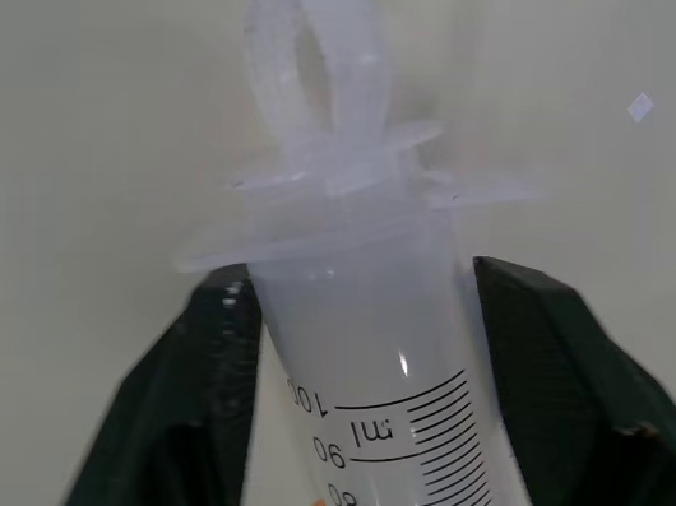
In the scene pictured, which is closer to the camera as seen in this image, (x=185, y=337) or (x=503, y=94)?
(x=185, y=337)

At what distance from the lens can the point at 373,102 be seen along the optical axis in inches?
3.07

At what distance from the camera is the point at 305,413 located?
0.090m

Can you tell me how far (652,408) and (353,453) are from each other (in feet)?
0.156

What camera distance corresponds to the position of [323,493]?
0.097 metres

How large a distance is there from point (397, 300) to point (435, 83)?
47mm

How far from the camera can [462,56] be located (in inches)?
3.96

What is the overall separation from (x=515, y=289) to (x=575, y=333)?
1.4 cm

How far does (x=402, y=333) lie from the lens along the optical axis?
8.3cm

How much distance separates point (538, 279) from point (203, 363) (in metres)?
0.054

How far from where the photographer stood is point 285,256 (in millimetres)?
83

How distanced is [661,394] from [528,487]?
0.035 m

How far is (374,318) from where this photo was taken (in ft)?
0.270

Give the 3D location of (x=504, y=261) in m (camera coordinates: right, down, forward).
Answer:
(0.031, 0.002, 0.096)

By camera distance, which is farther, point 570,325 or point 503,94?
point 503,94

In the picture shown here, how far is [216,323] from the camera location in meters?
0.076

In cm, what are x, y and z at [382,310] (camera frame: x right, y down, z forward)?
(0.7, 0.9, 8.2)

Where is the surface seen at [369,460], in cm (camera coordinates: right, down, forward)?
(0.5, 3.6, 8.9)

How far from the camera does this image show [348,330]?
0.083 meters

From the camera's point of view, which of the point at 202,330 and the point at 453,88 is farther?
the point at 453,88

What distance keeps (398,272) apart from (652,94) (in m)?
0.077
